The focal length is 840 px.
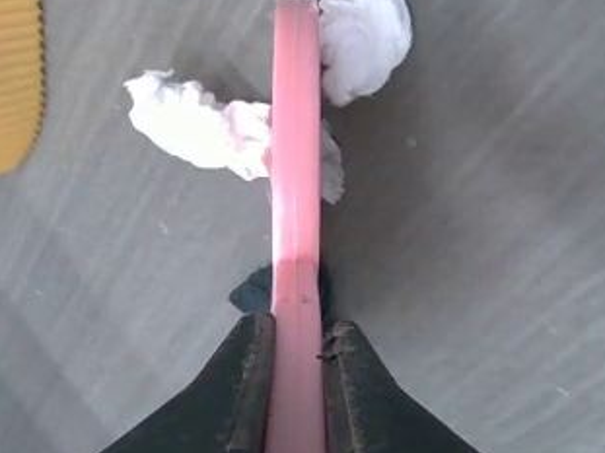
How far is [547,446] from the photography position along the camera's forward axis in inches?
9.88

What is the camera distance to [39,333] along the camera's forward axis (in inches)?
15.95

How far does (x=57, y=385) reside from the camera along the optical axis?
41.1 cm

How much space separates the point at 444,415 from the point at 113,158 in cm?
16.3

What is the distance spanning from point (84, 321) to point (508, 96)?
230mm

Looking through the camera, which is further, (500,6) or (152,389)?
(152,389)

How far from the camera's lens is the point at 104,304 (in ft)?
1.21

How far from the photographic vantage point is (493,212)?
240 millimetres

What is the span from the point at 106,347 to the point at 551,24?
0.24 metres

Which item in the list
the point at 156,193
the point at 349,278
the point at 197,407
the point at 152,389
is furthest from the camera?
the point at 152,389

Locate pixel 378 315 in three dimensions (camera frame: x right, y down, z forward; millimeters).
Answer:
(25, 29, 276)

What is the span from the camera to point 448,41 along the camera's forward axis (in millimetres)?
233

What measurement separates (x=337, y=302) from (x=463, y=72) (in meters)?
0.09

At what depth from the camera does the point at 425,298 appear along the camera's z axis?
263mm

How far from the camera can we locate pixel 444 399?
0.27m

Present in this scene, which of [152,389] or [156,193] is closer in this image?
[156,193]

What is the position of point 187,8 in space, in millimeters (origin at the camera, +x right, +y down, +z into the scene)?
(-39, -74, 288)

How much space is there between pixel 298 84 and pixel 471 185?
0.09m

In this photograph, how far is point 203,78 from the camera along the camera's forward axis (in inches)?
11.56

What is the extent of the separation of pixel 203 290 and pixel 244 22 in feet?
0.35

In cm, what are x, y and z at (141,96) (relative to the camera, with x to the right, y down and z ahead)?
(-5.3, -4.3, 27.7)

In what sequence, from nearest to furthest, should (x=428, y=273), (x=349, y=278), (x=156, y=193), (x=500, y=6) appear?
(x=500, y=6), (x=428, y=273), (x=349, y=278), (x=156, y=193)
